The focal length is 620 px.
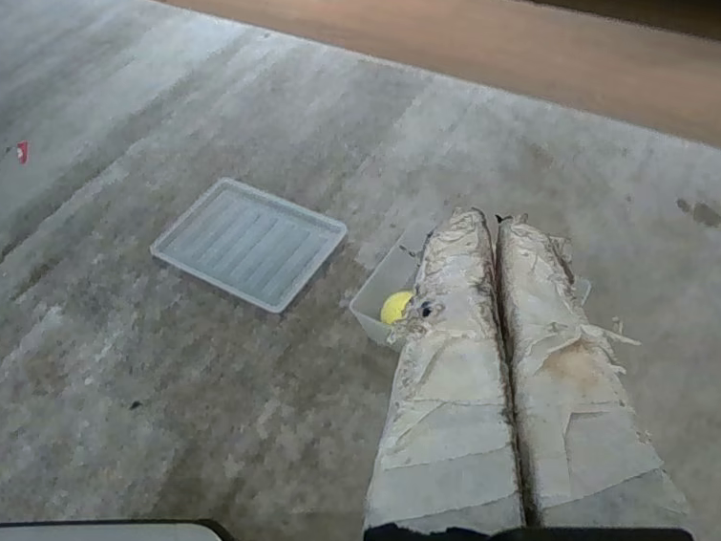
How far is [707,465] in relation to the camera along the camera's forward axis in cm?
65.8

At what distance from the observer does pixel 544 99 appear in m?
1.10

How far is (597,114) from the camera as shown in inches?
41.49

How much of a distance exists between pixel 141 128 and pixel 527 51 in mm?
772

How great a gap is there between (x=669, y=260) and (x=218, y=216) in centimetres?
71.2

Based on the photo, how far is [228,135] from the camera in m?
1.19

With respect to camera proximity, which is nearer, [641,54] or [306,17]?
[641,54]

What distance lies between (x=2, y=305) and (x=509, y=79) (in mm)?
945

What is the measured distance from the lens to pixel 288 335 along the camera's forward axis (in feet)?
2.89

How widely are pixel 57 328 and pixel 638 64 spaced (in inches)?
43.21

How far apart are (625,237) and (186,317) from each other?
0.66 metres

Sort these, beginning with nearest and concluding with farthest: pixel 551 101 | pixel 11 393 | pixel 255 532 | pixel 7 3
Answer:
pixel 255 532, pixel 11 393, pixel 551 101, pixel 7 3

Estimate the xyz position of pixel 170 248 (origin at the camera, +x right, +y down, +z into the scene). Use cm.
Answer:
(-29.9, -3.6, 102.6)

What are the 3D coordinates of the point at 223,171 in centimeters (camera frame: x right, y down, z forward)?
(-23.6, -17.4, 112.1)

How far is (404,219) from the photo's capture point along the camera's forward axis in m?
0.98

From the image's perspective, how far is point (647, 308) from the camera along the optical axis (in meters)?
0.79

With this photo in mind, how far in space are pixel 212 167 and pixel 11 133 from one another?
46.7 cm

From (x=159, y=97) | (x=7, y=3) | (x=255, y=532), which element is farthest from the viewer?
(x=7, y=3)

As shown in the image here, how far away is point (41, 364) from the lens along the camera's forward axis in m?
0.93

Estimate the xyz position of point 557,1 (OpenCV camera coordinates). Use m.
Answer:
(0.427, -0.585, 1.290)

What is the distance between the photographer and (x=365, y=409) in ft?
2.59

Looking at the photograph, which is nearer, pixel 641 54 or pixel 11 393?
pixel 11 393
